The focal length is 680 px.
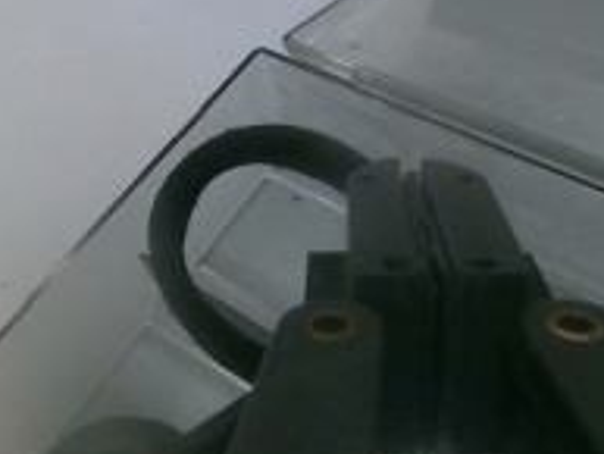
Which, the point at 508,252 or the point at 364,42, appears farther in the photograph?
the point at 364,42

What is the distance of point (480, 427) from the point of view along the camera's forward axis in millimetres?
80

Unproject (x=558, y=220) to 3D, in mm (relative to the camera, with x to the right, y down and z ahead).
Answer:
(64, -2, 165)

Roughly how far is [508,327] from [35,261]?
0.172m

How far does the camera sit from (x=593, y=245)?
0.535 feet

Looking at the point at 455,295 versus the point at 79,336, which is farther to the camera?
the point at 79,336

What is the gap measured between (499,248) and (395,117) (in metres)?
0.098

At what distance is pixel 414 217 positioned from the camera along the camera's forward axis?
91 mm

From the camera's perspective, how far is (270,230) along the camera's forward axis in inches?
7.99

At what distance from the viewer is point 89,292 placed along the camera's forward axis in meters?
0.171

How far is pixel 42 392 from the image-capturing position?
0.171 metres

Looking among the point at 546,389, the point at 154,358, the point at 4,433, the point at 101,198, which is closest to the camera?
the point at 546,389

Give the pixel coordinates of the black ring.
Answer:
(195,223)

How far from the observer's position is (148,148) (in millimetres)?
229

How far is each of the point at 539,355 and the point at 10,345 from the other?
0.408 feet

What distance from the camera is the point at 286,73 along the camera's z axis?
0.184m

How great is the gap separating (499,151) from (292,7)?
12.2 cm

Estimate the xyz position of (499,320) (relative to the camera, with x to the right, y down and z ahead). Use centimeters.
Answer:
(2.2, 1.1, 7.7)
